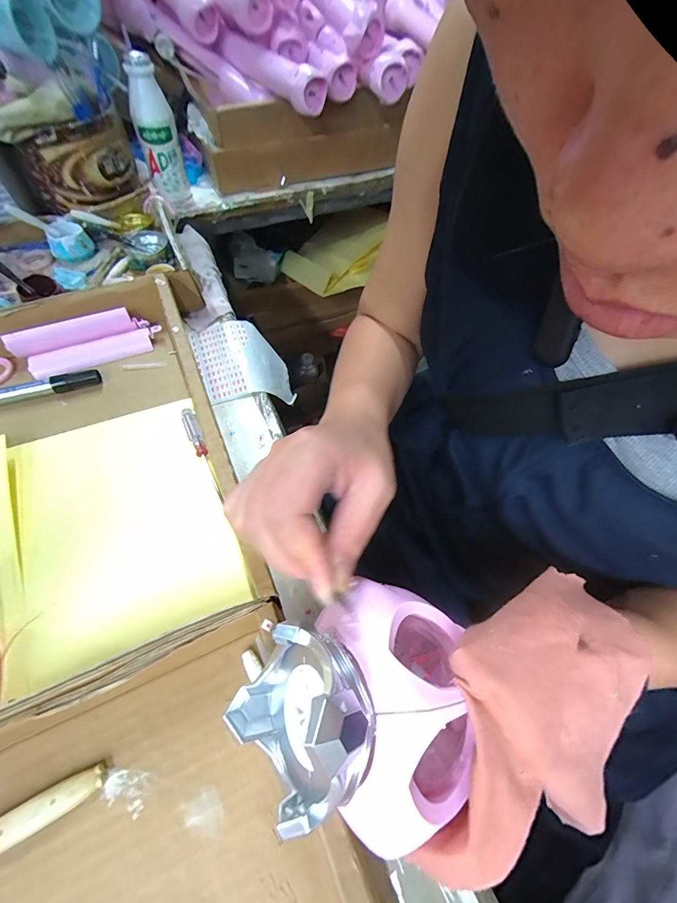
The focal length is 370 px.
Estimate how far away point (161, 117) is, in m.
0.465
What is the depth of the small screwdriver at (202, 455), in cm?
32.3
